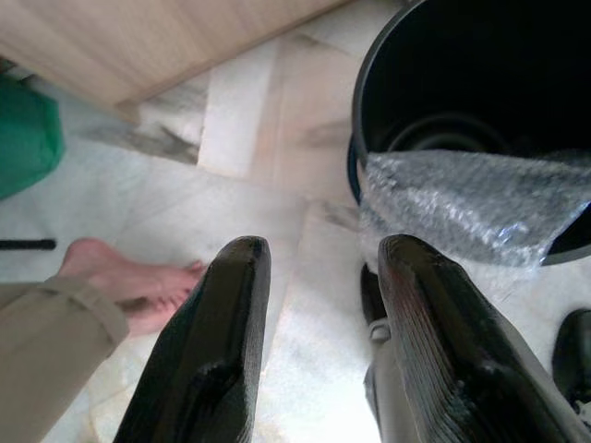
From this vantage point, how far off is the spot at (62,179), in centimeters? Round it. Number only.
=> 82
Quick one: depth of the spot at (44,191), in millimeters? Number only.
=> 830
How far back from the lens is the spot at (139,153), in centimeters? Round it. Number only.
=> 75
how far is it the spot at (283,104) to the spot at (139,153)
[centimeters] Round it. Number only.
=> 30
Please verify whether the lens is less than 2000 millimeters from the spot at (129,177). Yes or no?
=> yes
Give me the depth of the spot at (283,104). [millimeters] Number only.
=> 700
